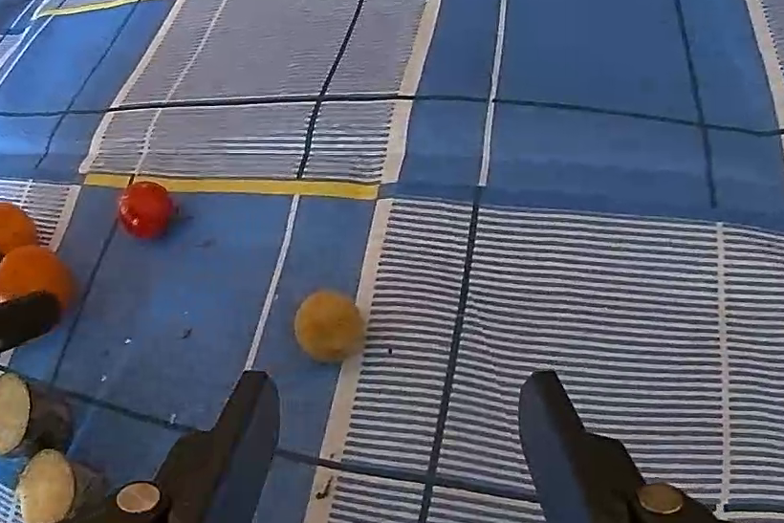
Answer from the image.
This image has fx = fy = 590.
(1) Laying a cloth over one half of the frame, left or right, which half leaves the small red tomato-like fruit @ (147,208) covered?
Solution: left
(2) Which vertical line of a 3x3 composition grid lies closer to the small red tomato-like fruit @ (147,208): left or right?
Solution: left
